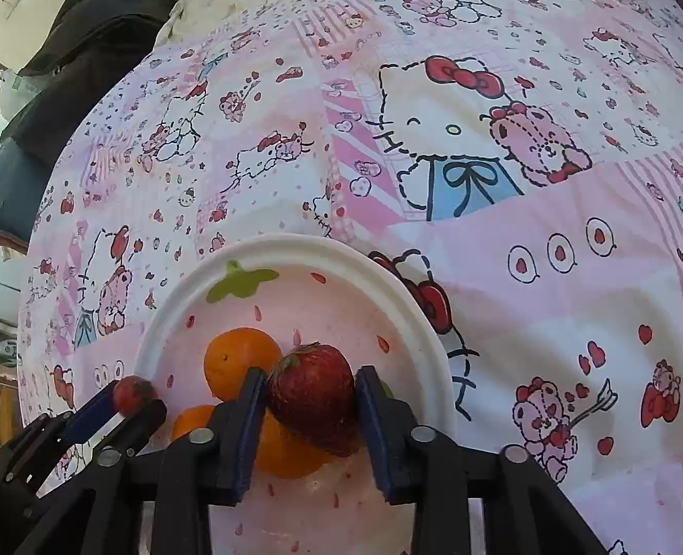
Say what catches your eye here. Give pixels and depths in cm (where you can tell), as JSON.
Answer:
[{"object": "oranges", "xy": [241, 363]}, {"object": "plate", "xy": [425, 335], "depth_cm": 12.5}, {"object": "large strawberry", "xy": [315, 396], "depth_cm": 10.2}]

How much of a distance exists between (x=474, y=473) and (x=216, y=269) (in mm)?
170

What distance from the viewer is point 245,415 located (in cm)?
8.2

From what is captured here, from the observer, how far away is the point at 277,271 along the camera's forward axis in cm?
17.4

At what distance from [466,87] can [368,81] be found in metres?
0.073

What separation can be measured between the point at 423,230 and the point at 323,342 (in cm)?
7.6

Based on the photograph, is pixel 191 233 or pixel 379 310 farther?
pixel 191 233

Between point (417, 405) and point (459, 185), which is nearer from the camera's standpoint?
point (417, 405)

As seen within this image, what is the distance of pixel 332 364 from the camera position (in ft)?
0.360

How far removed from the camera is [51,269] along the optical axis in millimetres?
261

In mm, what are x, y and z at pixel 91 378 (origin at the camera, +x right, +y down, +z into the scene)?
(-217, 86, 202)

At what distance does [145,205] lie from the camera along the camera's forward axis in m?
0.252

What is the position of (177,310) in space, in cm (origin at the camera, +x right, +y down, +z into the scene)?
(-10.6, 2.1, 18.5)

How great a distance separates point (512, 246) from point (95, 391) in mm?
317

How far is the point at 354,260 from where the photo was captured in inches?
5.84

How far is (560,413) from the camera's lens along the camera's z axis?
10.3cm

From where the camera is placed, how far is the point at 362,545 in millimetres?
105

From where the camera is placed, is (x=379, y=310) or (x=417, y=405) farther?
(x=379, y=310)
